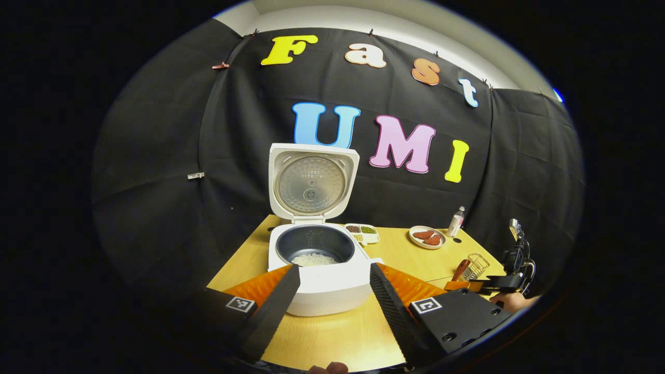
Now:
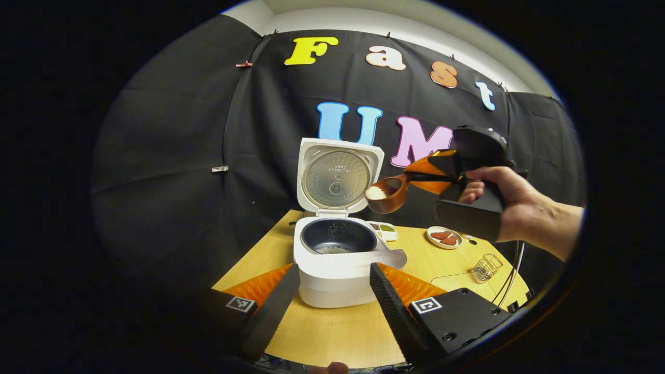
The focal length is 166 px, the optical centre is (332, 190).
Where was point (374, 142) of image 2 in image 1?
[351, 142]
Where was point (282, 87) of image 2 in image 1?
[258, 88]
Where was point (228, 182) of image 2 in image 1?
[205, 188]
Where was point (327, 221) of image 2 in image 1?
[303, 228]
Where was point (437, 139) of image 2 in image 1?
[418, 137]
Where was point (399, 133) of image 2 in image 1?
[378, 132]
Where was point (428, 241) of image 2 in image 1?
[410, 242]
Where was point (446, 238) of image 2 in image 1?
[429, 237]
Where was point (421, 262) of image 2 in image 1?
[404, 264]
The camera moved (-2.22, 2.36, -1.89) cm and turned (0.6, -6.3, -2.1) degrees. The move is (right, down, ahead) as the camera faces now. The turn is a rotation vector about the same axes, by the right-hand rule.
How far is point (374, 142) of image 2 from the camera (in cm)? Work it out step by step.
Match in image 1: (351, 142)
Lens distortion: too large to triangulate
Estimated depth ~ 76.8 cm
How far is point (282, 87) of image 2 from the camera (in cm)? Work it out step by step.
Match in image 1: (258, 88)
Lens distortion: too large to triangulate
Estimated depth ~ 69.3 cm
